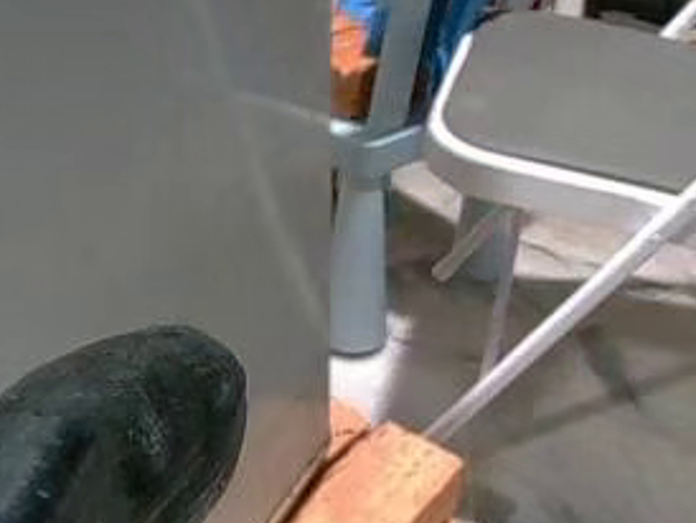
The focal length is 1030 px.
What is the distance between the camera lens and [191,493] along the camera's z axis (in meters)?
0.093

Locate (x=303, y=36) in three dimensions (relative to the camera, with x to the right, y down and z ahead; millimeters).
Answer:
(-25, -134, 626)

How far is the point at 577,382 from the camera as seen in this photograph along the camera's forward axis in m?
1.198

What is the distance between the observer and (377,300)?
120.5cm

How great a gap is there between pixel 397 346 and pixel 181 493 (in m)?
1.146

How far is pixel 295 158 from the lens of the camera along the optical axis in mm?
655

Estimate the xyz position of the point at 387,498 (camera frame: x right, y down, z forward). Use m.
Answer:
(0.033, 0.191, 0.810)

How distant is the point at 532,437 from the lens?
3.684ft

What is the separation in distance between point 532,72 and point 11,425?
3.081ft

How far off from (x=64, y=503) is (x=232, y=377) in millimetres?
39

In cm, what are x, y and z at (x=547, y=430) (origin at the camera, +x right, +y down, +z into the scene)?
(22.7, 19.2, 113.4)

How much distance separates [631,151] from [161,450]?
0.833 m

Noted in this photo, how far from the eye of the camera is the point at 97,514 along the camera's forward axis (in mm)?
73

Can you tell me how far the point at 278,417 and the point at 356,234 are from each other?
462mm

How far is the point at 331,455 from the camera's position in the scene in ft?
2.773

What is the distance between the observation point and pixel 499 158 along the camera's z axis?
2.775ft

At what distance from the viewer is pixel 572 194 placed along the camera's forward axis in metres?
0.835
